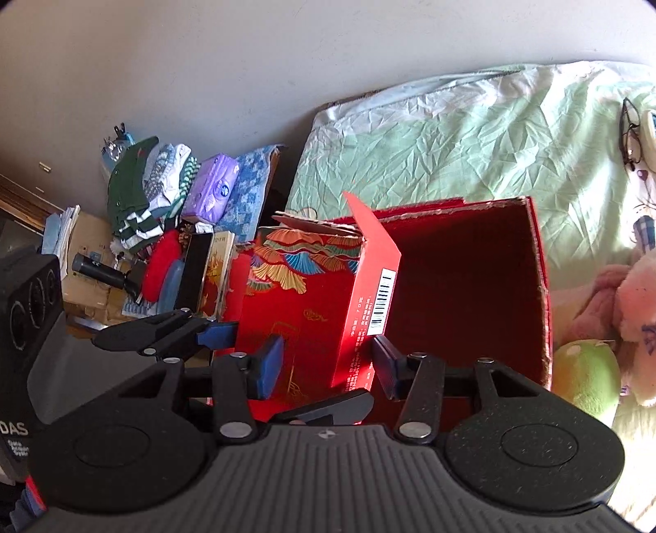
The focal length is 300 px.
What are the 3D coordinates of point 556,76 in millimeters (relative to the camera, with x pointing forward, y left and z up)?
(292, -341, 283)

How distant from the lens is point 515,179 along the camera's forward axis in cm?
31.3

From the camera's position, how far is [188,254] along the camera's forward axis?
1.952ft

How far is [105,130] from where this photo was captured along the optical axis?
2.414 ft

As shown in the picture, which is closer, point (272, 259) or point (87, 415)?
point (87, 415)

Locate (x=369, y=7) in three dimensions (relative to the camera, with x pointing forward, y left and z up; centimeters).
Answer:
(34.3, -6.4, 40.0)

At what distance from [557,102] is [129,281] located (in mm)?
1103

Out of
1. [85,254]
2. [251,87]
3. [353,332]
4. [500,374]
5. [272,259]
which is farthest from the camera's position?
[85,254]

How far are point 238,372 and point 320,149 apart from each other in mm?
493

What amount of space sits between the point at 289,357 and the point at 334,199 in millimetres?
355

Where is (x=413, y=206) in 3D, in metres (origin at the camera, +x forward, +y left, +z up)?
(0.235, -0.068, 0.047)

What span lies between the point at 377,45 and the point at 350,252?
18.66 inches

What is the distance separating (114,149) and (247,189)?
1.911ft

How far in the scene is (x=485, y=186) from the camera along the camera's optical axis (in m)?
0.333

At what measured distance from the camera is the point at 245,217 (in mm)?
573

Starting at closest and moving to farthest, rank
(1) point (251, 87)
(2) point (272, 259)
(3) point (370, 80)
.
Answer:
1. (2) point (272, 259)
2. (3) point (370, 80)
3. (1) point (251, 87)

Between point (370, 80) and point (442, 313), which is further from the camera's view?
point (370, 80)

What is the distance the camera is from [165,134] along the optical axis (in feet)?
2.445

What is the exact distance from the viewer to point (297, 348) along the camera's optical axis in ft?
0.423

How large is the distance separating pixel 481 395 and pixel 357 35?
0.534 m

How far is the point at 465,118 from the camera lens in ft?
1.231

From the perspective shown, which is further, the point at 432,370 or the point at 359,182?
the point at 359,182

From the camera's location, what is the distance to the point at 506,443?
0.046 metres
